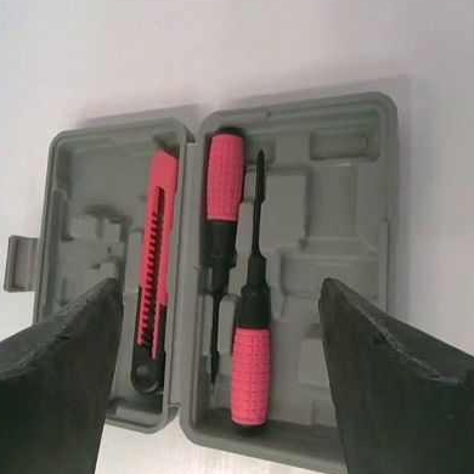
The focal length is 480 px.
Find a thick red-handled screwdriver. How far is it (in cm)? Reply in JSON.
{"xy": [250, 383], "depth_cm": 26.3}
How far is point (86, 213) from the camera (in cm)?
35.5
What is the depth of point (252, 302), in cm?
27.4
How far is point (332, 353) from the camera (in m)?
0.132
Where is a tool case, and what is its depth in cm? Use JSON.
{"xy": [328, 148], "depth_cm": 27.2}
